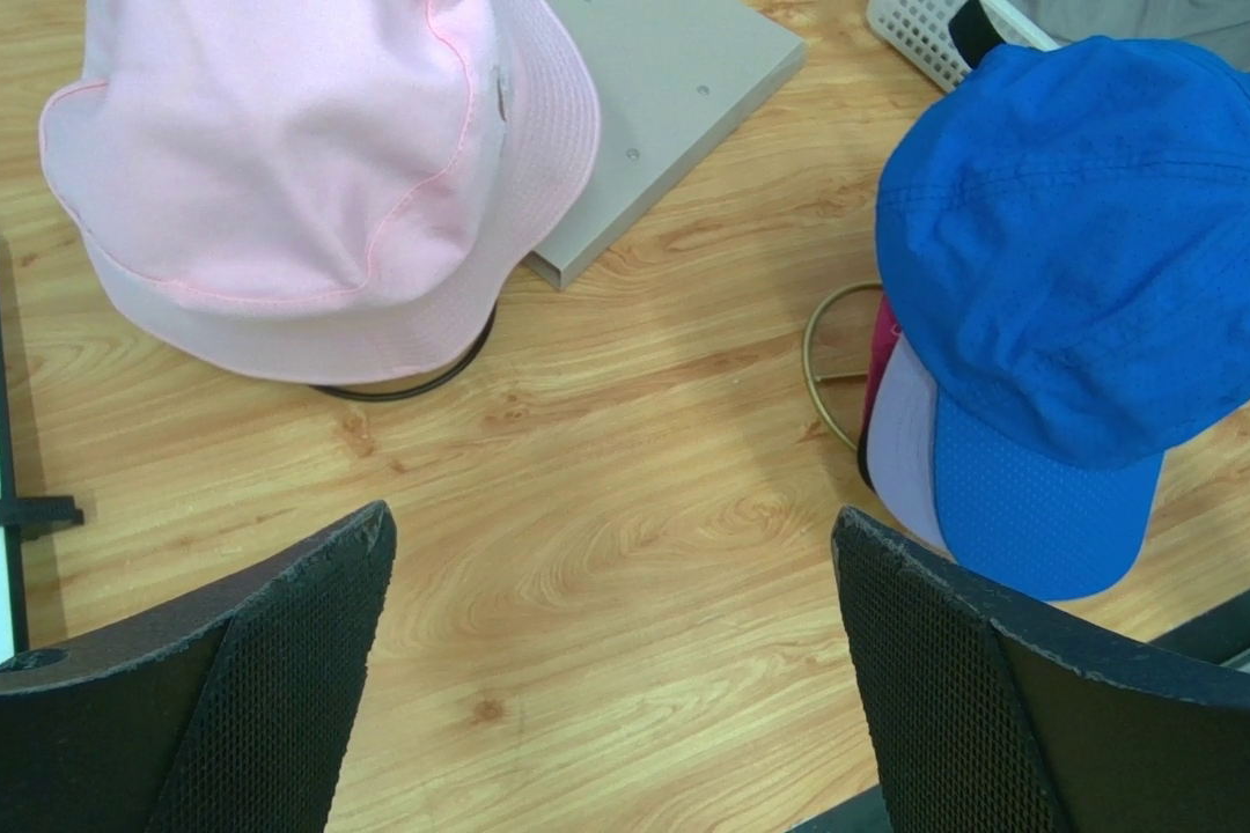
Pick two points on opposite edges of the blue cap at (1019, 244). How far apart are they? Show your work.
Real span: about 18.4 cm
Edge pixels: (898, 145), (1228, 414)
Span in the image = sqrt((1228 - 898)^2 + (414 - 145)^2) = 426 px
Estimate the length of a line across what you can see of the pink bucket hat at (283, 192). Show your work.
Real span: about 23.8 cm
Edge pixels: (53, 192), (582, 192)
Span in the image = 582 - 53 = 529 px
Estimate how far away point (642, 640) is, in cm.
42.2
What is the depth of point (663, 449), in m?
0.465
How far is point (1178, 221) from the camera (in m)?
0.275
